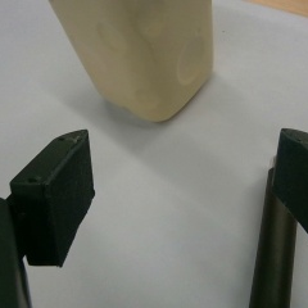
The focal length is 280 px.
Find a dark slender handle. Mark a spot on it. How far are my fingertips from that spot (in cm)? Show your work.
Where the fingertips would meet: pixel (185, 170), depth ≈ 11.2 cm
Dark slender handle: pixel (273, 257), depth ≈ 14.5 cm
Ahead = object depth − fingertip depth = 14.5 − 11.2 = 3.3 cm
Right of the fingertips ≈ 4.9 cm
Down from the fingertips ≈ 4.8 cm
Distance = √(ahead² + right² + down²) = √(3.3² + 4.9² + 4.8²) = 7.6 cm
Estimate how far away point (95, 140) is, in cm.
22.7
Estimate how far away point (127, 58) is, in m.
0.163
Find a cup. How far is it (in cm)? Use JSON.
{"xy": [145, 54], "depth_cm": 16.2}
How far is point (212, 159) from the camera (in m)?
0.199
